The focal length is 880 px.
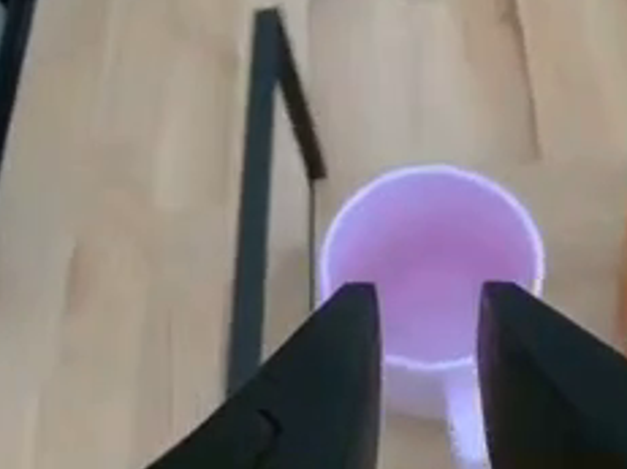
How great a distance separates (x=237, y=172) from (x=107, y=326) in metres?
0.122

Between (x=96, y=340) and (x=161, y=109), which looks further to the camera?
(x=161, y=109)

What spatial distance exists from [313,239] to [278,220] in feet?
0.087

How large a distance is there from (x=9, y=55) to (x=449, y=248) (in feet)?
1.300

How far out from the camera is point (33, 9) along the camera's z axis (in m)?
0.653

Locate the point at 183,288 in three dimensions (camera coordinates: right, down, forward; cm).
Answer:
(-7.5, 3.1, 52.2)

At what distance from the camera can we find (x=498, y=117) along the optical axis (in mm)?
541

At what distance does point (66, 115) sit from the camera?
0.599 metres

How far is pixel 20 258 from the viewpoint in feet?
1.804

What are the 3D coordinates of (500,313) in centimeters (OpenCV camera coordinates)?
(2.1, 0.9, 9.8)

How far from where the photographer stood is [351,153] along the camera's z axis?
0.547 meters

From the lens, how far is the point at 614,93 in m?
0.537

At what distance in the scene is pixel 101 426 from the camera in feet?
1.603

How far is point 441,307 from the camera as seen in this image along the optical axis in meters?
0.407

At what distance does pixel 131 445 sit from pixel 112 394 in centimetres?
3.3

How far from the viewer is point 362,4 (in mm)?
605

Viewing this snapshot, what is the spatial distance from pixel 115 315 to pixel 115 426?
0.217 ft

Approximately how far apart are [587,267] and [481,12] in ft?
0.744

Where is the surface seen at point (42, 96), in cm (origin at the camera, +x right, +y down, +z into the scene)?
(-18.6, -9.6, 61.1)
